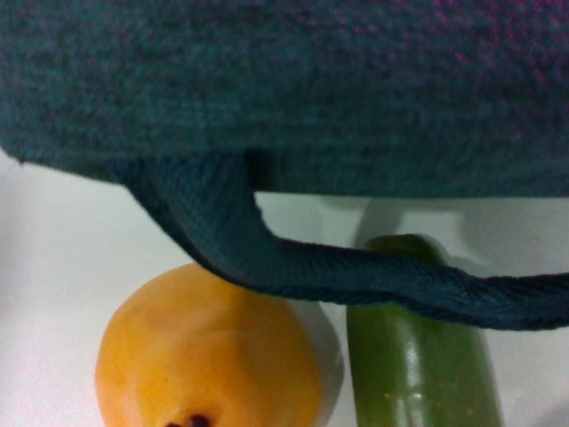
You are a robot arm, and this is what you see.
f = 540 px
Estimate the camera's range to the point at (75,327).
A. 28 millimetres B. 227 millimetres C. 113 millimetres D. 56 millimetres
B
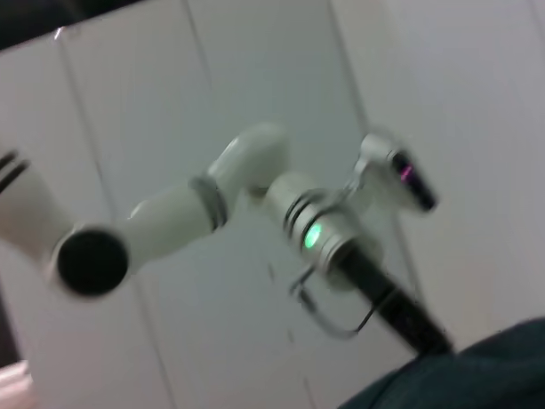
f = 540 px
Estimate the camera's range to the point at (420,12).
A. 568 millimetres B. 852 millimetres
B
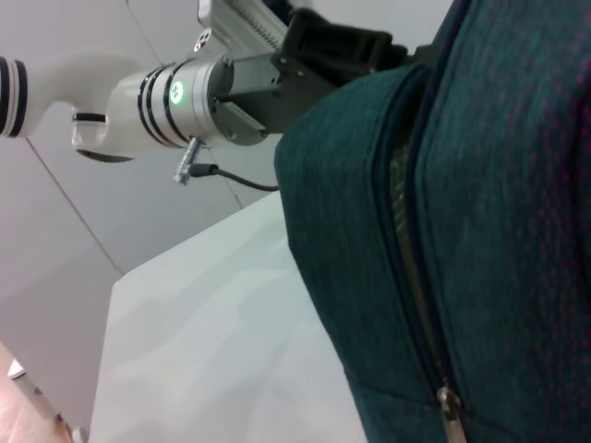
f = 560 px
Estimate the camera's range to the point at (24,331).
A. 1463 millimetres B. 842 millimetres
A
